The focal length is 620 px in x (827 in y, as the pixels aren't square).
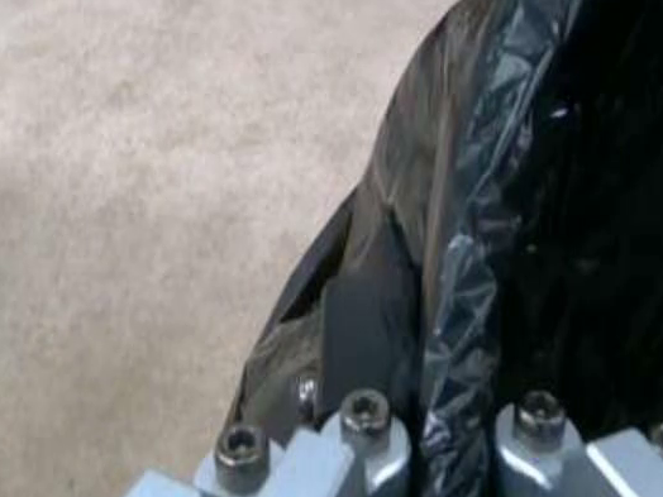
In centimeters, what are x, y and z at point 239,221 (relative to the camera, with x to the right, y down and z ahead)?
(-12.7, -2.7, 87.0)

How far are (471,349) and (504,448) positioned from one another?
0.043 ft

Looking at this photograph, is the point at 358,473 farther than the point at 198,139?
No

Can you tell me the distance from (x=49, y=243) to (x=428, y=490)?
840 millimetres

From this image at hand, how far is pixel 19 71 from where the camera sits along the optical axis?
112.5 cm

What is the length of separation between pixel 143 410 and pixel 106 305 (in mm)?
144

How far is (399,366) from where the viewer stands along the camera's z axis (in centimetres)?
11.0

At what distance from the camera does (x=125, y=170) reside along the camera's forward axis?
37.21 inches

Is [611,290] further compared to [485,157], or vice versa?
[611,290]

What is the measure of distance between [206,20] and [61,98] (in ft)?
1.039

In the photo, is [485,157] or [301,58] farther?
[301,58]

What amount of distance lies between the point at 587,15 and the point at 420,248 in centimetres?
4.6

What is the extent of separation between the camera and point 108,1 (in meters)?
1.309

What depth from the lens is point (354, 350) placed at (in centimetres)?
11.4

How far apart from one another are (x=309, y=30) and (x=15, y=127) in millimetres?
544

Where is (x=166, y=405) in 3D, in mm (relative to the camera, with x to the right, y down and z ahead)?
(-179, 129, 681)

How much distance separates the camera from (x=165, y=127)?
40.15 inches

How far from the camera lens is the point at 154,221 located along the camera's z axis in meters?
0.870

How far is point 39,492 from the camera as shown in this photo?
618 millimetres

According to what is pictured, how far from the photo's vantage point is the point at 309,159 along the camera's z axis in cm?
96.7

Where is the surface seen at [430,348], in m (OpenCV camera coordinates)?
(0.017, 0.013, 0.104)

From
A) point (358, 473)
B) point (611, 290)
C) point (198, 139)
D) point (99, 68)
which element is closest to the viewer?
point (358, 473)

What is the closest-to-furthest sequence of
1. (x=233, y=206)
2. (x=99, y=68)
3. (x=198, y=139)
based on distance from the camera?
(x=233, y=206) < (x=198, y=139) < (x=99, y=68)
